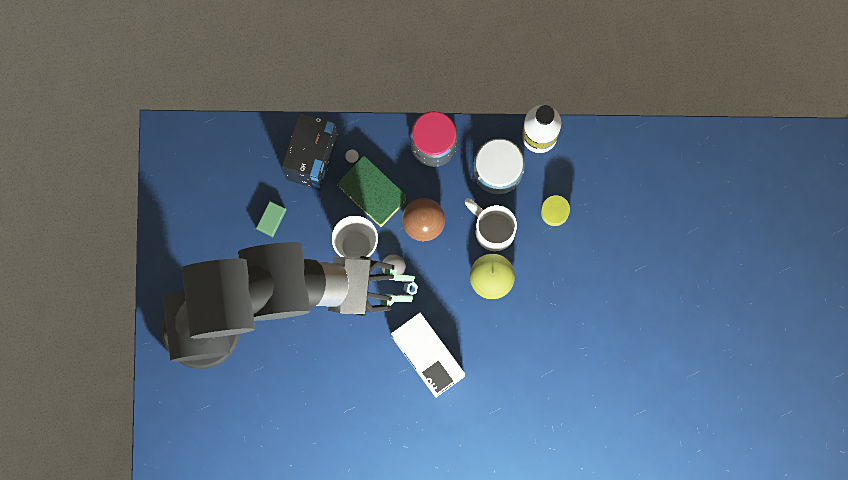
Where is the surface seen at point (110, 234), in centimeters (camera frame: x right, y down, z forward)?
(-60.9, -1.1, 582.6)

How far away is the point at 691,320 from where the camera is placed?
16.436 ft

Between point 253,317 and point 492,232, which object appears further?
point 492,232

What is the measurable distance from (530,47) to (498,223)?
917mm

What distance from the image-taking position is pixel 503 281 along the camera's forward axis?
4.95 meters

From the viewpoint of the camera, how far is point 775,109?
5.85m

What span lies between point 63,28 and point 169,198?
94.9 cm

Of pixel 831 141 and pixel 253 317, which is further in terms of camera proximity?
pixel 831 141

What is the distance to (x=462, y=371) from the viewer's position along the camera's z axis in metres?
4.92

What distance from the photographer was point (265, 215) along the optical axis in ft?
16.42

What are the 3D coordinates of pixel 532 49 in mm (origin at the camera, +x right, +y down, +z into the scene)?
(212, -373, 5867)

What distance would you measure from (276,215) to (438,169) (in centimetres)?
28.3

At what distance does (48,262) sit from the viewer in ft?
19.09

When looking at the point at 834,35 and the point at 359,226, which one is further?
the point at 834,35

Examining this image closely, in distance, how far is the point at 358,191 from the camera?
500.2 cm

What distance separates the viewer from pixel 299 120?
4.88 meters

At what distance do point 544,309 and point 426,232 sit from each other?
0.789 ft
